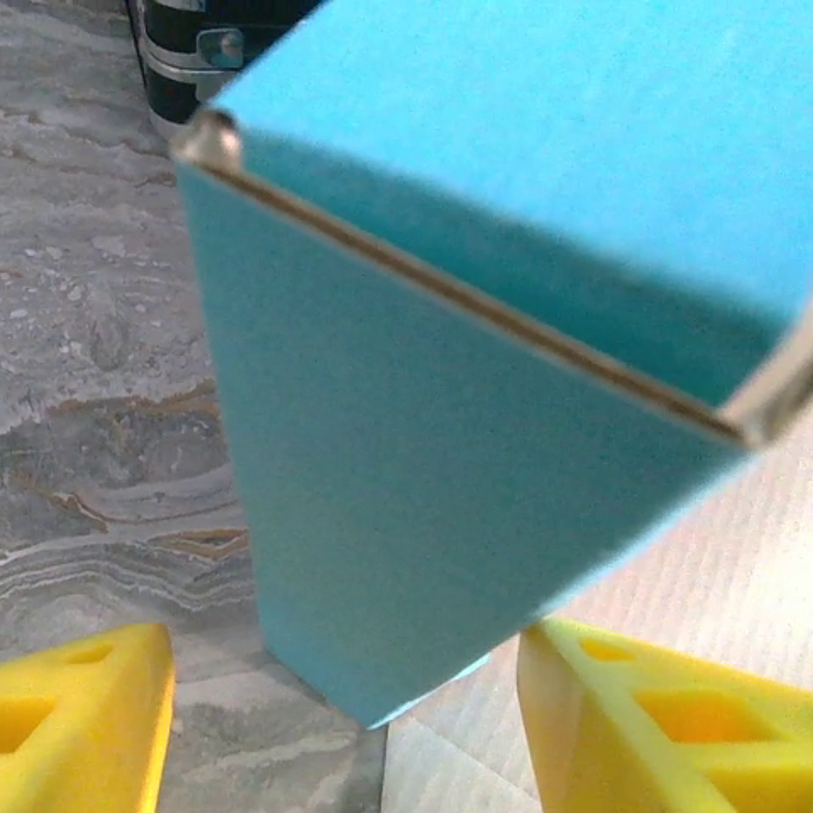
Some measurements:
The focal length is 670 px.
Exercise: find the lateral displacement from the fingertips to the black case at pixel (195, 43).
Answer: left by 4.2cm
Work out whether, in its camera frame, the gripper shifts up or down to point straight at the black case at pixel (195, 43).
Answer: up
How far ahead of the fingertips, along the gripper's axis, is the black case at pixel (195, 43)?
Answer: 14.3cm
